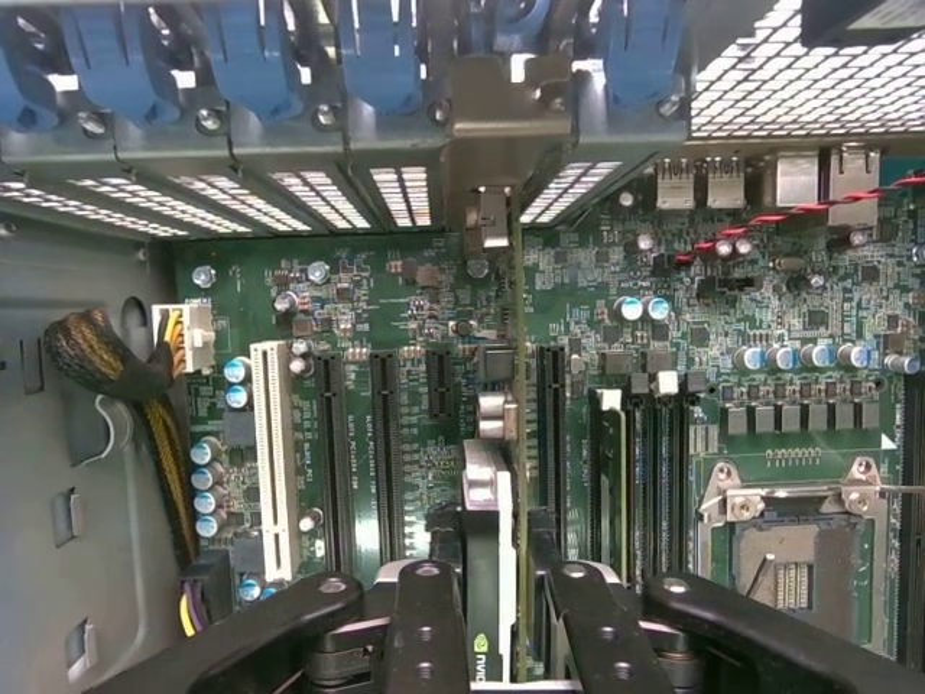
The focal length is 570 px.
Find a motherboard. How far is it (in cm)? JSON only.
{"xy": [717, 376], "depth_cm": 21.7}
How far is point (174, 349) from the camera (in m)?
0.179
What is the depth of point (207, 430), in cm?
21.2
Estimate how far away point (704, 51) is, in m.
0.110
